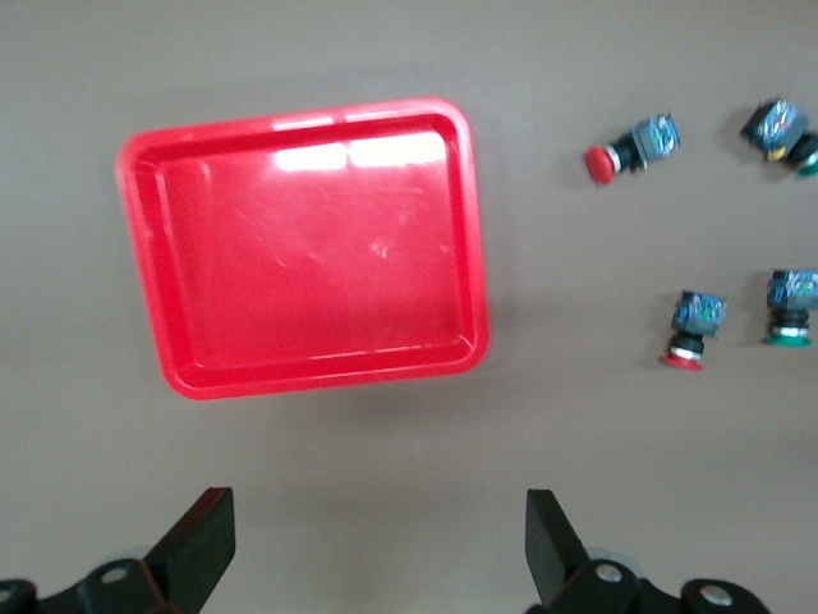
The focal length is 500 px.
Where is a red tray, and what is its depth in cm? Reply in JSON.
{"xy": [308, 248], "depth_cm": 49.9}
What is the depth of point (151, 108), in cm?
47.3
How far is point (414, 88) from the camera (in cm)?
47.0
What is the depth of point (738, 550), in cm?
57.2
